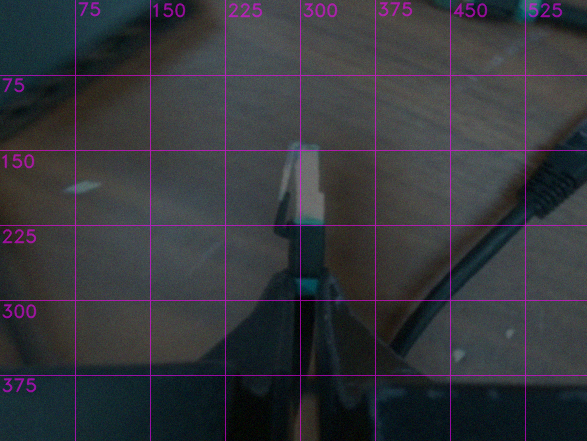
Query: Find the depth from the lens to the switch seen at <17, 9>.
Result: It's roughly 0.155 meters from the lens.
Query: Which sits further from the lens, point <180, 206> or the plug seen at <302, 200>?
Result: Point <180, 206> is the more distant one.
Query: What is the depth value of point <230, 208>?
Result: Somewhere near 0.178 meters.
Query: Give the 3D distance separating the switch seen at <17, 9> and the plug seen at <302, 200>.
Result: Straight line: 0.111 meters.
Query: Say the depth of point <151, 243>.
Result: Around 0.184 meters.
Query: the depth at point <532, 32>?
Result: 0.157 meters from the camera.
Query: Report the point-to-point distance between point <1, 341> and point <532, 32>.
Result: 0.230 meters
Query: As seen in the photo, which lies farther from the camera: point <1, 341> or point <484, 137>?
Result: That's point <1, 341>.
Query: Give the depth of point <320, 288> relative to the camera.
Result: Somewhere near 0.131 meters.
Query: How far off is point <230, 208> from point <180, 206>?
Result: approx 0.019 meters
